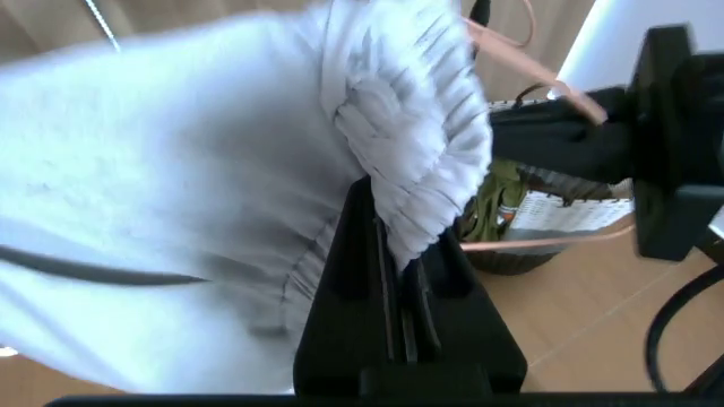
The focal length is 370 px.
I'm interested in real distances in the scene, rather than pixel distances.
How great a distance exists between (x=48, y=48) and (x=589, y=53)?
1525mm

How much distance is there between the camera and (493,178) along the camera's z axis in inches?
31.86

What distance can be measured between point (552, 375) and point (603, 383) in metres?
0.13

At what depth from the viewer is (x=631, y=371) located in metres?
1.01

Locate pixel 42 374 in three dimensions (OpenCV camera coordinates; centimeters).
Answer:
(-91.2, 50.9, 107.3)

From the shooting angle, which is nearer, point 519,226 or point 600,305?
point 519,226

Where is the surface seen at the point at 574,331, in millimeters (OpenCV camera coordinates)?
(642, 386, 1075)

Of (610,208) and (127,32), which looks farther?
(610,208)

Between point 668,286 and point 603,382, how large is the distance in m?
0.40

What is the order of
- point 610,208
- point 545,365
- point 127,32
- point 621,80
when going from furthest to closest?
1. point 621,80
2. point 545,365
3. point 610,208
4. point 127,32

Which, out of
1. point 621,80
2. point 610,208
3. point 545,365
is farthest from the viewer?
point 621,80

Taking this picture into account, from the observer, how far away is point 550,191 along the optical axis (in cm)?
82.7

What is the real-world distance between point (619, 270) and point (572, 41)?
808mm

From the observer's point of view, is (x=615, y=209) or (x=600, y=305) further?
(x=600, y=305)

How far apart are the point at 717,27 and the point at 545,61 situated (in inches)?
17.40

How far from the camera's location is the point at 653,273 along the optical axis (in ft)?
3.83

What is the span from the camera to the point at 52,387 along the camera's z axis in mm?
1055

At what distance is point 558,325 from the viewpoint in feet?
3.56

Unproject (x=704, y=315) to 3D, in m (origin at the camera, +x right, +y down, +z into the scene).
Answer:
(1.045, 0.347, 1.094)

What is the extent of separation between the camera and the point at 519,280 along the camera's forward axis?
1157 millimetres

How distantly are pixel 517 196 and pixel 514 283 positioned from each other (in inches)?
18.65

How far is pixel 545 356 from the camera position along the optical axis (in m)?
1.04

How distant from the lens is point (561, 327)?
1.08 m
